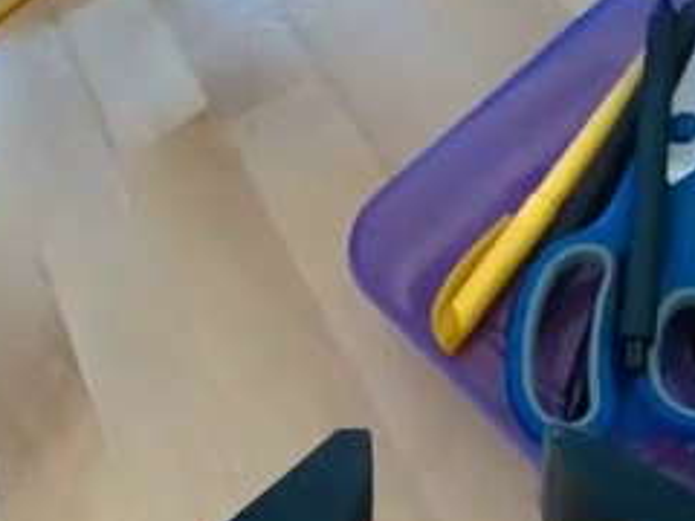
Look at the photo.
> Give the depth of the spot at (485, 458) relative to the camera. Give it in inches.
11.8
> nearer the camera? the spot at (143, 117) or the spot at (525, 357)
spot at (525, 357)
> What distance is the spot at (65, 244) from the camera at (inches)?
15.9
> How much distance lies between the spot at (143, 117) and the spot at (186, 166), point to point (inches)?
1.6
